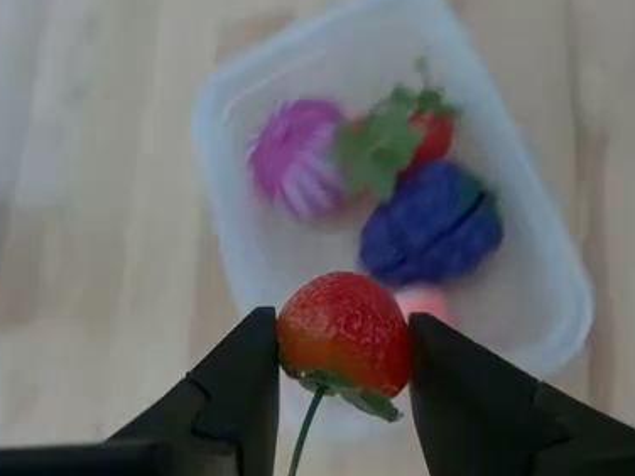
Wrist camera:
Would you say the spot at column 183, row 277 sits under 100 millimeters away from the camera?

no

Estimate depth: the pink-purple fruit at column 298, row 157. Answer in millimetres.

About 237 millimeters from the camera.

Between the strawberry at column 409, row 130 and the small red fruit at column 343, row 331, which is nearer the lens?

Looks like the small red fruit.

